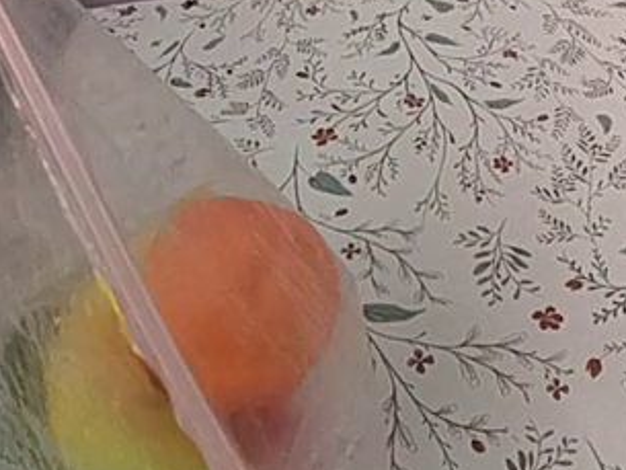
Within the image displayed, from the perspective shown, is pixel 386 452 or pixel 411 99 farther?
pixel 411 99

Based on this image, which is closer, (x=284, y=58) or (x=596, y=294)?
(x=596, y=294)

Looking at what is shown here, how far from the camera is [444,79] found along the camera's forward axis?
535 millimetres

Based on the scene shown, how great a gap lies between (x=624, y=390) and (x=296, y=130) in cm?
28.8

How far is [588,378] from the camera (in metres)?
0.352

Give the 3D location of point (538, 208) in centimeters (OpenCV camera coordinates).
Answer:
(14.5, -1.9, 43.6)

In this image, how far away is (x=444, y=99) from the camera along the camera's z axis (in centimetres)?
51.7

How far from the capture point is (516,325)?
378 mm

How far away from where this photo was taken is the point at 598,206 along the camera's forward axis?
434 millimetres

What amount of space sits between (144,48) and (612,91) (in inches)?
15.69

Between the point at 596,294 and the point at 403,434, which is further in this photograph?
the point at 596,294

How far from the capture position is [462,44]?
56.7cm

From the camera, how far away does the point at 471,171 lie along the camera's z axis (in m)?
0.463

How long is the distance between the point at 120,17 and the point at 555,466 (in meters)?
0.560

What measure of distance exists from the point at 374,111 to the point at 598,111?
0.561ft

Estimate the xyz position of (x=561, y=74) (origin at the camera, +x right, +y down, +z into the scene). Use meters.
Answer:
(0.198, -0.133, 0.531)

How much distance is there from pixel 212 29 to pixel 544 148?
0.313 m

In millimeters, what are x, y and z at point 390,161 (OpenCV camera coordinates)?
(53, -51, 475)

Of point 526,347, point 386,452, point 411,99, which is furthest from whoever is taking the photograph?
point 411,99

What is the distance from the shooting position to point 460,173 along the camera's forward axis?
462mm

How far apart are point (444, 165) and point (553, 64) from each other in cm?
16.0

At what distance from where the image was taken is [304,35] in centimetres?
59.1

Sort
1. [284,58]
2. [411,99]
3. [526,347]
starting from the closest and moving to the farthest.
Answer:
[526,347] < [411,99] < [284,58]
